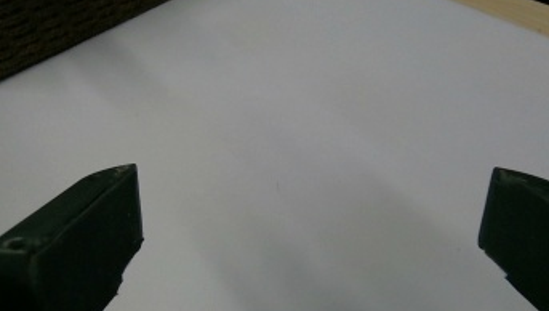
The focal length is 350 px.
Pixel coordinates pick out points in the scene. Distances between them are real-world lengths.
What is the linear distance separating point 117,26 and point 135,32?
2.6cm

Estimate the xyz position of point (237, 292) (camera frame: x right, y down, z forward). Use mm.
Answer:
(-22, 81, 207)

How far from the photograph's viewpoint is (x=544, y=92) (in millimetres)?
285

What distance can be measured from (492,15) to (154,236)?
38.3 centimetres

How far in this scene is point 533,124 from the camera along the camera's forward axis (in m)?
0.266

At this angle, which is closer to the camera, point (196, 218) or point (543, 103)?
point (196, 218)

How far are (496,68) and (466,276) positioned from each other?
199 millimetres

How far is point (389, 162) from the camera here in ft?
0.832

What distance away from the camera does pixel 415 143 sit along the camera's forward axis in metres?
0.263

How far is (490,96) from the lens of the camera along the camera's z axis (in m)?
0.286

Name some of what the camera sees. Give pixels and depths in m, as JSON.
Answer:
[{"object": "basket wall", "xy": [56, 5], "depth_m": 0.328}]

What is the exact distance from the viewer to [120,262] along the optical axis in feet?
0.255

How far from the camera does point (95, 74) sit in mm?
333

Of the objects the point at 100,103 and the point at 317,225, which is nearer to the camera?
the point at 317,225

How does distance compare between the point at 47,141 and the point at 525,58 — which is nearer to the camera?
the point at 47,141

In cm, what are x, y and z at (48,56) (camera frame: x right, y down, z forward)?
(-23.0, -10.1, 35.1)

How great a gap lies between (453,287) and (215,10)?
0.349m

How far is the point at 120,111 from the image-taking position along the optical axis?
302 millimetres
